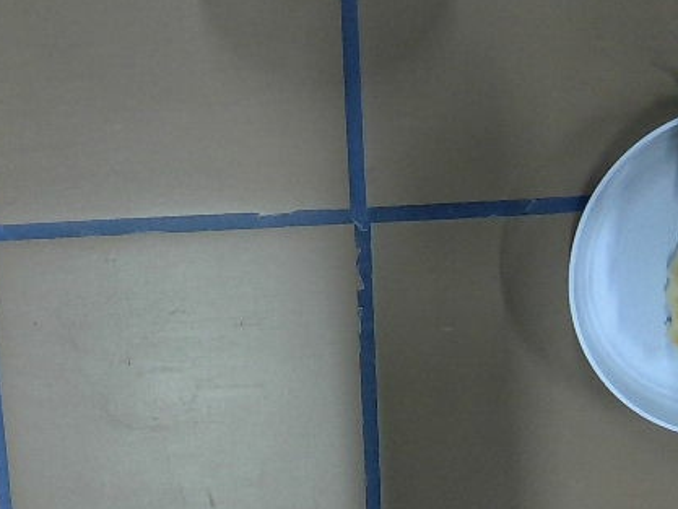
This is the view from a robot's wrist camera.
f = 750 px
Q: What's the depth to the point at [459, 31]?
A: 0.459 meters.
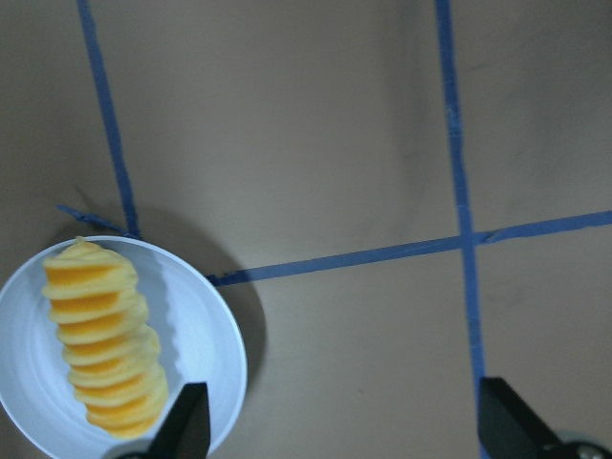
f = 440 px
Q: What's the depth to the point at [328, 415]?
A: 0.362 meters.
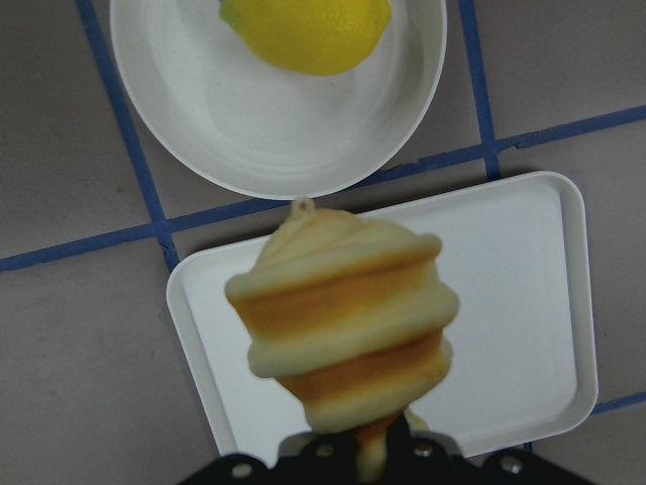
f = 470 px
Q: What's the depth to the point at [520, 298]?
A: 0.364 meters.
